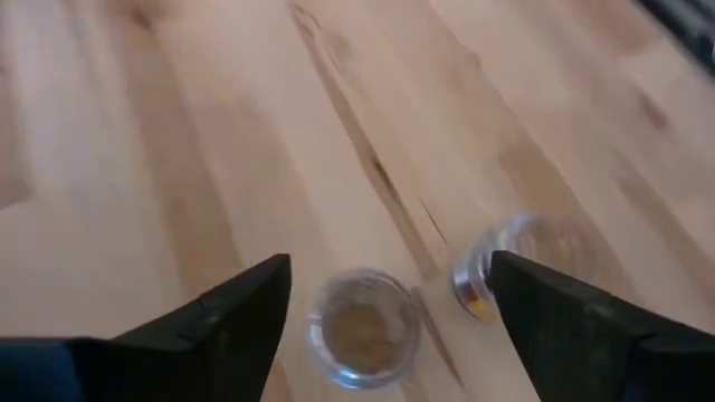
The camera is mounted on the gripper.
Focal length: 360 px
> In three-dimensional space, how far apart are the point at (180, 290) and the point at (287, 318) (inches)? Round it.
2 in.
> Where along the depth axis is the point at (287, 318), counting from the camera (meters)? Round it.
0.19 m.
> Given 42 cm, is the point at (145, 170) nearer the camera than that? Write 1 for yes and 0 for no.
1
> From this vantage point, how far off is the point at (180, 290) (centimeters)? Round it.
19 cm.
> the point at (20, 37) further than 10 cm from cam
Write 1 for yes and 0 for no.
1
